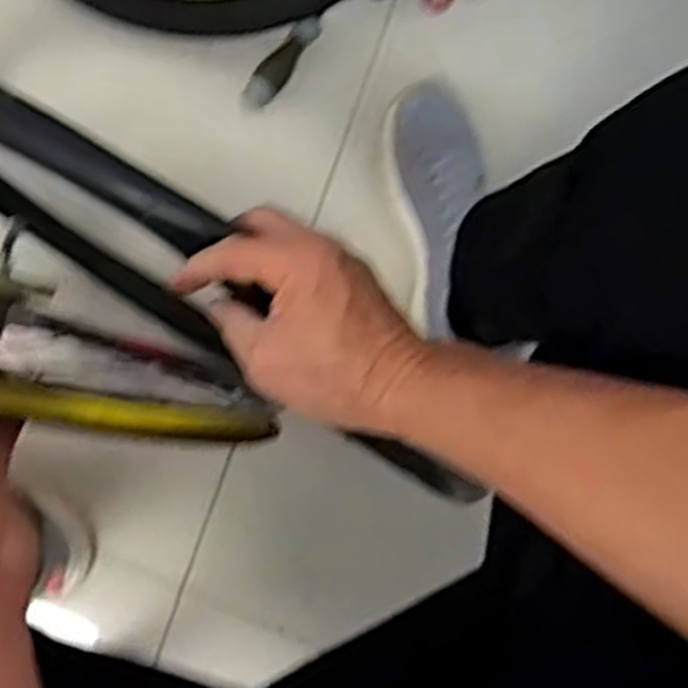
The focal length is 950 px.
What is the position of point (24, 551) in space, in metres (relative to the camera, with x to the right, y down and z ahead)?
(-0.150, 0.097, 0.448)

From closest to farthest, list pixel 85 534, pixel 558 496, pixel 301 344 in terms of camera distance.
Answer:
pixel 558 496, pixel 301 344, pixel 85 534

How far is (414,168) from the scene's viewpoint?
0.94m

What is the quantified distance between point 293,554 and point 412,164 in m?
0.39

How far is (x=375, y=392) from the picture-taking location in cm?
46.5

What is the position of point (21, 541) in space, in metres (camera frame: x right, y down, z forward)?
(-0.152, 0.093, 0.448)

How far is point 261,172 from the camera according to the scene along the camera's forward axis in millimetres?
1016

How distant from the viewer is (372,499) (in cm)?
94.1

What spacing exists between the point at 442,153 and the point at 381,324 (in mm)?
477

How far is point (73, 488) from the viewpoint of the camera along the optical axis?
917mm

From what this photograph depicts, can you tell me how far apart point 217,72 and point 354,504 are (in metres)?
0.45

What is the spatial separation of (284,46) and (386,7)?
0.12 m

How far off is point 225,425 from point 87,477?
38.8 centimetres

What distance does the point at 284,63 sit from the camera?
0.95 m

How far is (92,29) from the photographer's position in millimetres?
964

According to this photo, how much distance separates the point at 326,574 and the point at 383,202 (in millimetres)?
356

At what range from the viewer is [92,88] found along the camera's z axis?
1.00 m

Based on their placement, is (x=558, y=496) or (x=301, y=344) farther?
(x=301, y=344)

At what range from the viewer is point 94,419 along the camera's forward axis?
53.3cm

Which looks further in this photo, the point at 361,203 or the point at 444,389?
the point at 361,203

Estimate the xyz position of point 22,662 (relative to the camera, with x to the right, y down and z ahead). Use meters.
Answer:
(-0.137, 0.134, 0.413)

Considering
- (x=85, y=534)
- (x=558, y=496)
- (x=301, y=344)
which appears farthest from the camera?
(x=85, y=534)
